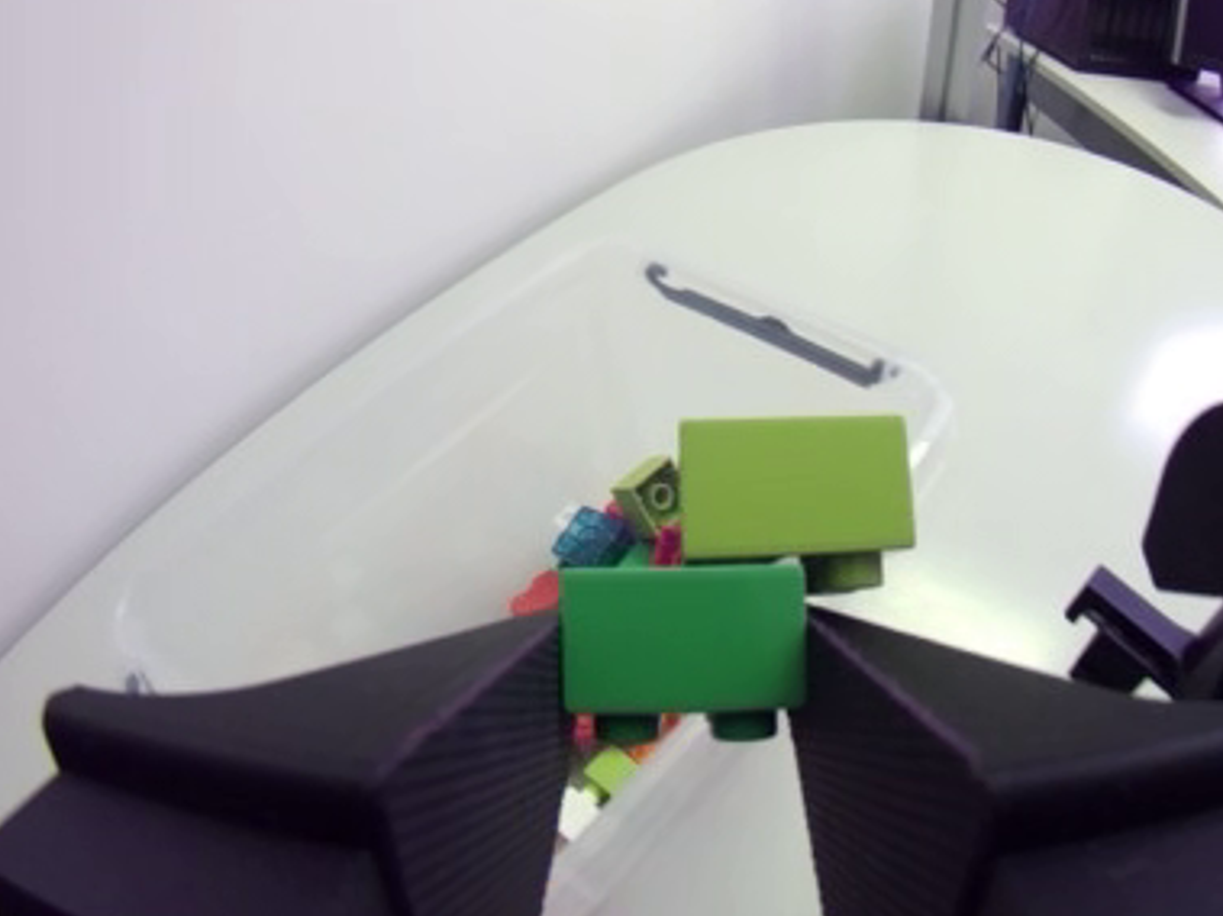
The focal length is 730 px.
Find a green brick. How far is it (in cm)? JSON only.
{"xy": [795, 482], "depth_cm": 9.4}
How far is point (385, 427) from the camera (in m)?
0.276
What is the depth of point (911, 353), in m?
0.542
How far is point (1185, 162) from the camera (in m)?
0.832
